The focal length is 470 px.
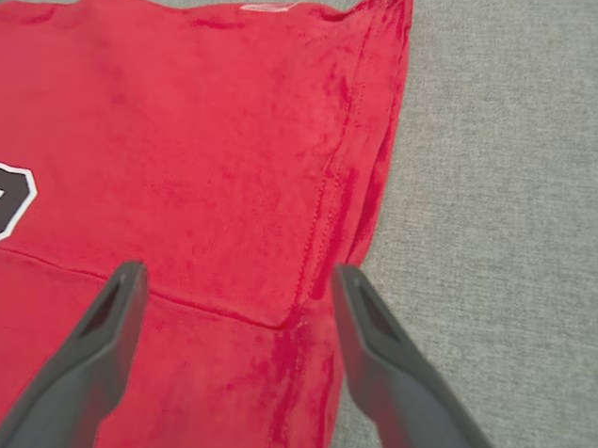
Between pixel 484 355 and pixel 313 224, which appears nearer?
pixel 484 355

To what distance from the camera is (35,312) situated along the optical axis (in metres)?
0.164

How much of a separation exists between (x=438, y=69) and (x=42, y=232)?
0.190 metres

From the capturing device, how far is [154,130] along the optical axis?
21.0cm

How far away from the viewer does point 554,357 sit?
15.3 cm

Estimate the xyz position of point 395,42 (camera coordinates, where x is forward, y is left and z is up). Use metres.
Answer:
(0.221, -0.043, 0.082)

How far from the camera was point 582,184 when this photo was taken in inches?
7.30

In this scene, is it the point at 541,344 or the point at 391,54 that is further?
the point at 391,54

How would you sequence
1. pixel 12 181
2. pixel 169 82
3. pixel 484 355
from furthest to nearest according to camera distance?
pixel 169 82
pixel 12 181
pixel 484 355

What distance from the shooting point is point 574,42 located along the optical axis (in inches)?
8.99

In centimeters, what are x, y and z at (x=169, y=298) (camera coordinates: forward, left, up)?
(16.5, 4.7, -2.8)

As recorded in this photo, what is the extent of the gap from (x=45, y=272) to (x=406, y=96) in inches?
6.72

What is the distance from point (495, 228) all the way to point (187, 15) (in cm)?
19.5

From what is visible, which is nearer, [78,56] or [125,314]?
[125,314]

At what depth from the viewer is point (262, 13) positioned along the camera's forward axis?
24.6 cm

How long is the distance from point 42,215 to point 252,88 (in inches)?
4.42

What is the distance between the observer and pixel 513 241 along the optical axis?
0.570ft

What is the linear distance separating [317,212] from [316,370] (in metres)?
0.060

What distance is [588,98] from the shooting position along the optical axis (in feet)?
0.684

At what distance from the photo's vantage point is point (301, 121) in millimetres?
206

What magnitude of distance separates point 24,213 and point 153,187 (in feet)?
0.198

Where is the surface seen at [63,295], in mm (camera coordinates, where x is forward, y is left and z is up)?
(167, 91, -28)

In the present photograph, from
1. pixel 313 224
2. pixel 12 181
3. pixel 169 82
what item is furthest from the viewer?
pixel 169 82
